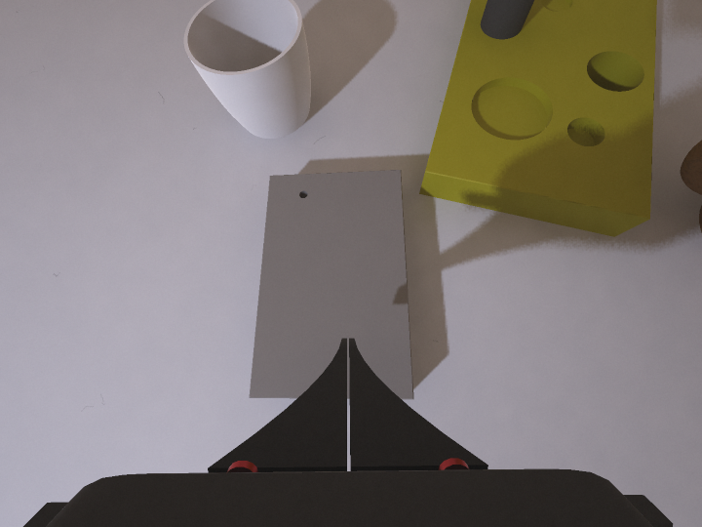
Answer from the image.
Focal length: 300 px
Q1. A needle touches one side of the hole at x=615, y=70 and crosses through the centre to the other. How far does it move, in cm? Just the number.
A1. 3.1

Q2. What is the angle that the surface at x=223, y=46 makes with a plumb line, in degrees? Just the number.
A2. 5

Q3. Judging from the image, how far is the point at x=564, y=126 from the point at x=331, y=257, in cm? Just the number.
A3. 15.1

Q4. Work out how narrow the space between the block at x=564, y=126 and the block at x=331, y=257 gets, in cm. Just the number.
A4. 1.3

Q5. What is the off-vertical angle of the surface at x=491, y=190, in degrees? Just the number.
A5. 1

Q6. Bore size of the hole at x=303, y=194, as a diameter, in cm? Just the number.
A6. 0.5

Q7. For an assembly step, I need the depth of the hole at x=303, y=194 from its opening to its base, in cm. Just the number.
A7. 0.4

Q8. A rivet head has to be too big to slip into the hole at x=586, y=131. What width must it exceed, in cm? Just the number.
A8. 2.0

